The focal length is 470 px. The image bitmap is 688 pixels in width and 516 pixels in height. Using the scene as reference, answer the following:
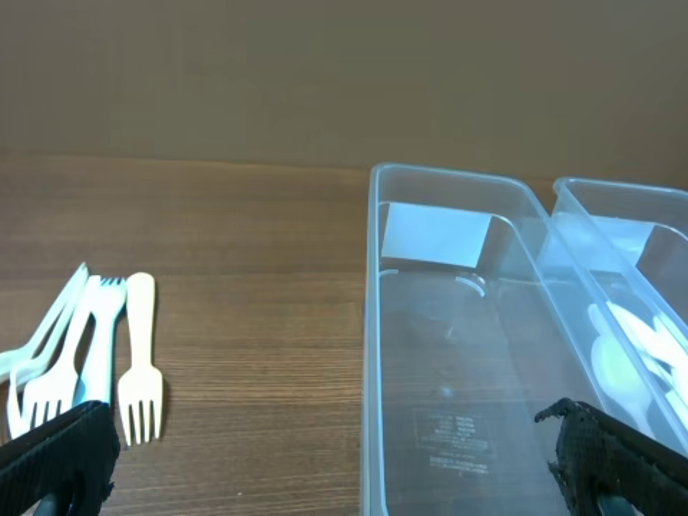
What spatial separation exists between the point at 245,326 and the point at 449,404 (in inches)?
6.19

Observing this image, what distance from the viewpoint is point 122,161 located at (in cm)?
56.8

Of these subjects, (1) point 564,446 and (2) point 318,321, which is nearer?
(1) point 564,446

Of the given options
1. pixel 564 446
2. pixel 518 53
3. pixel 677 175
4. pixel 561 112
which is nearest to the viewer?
pixel 564 446

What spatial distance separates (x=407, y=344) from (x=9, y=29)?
1.742 feet

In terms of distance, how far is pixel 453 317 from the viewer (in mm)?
387

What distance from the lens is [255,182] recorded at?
1.829 feet

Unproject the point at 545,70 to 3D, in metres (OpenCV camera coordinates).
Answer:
(0.246, -0.229, 0.569)

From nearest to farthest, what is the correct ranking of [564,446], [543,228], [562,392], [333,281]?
1. [564,446]
2. [562,392]
3. [543,228]
4. [333,281]

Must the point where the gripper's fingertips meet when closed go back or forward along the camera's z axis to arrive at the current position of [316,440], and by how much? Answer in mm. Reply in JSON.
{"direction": "forward", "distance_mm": 182}

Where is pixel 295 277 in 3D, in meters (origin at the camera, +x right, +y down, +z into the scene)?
(-0.042, 0.017, 0.410)

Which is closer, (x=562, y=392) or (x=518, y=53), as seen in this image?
(x=562, y=392)

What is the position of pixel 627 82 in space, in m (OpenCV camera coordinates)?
(0.357, -0.222, 0.586)

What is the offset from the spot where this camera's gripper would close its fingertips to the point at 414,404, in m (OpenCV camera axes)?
(0.049, 0.063, 0.212)

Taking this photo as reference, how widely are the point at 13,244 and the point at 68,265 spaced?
6.4 centimetres

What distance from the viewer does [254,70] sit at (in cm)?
54.0

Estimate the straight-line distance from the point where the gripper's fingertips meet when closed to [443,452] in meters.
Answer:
0.212

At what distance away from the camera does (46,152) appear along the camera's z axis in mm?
564

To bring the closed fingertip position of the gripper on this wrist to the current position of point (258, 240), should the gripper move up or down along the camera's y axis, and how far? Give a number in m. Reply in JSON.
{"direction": "up", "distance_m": 0.051}

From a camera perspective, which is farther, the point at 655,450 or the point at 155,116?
the point at 155,116

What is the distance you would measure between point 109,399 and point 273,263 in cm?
18.1

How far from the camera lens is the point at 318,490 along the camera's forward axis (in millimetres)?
251

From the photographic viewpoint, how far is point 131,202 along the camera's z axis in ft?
1.598

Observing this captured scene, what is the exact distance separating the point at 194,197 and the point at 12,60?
25.5cm

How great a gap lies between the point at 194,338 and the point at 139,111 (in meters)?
0.348

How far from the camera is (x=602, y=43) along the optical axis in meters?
0.555

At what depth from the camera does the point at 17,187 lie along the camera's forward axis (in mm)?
487
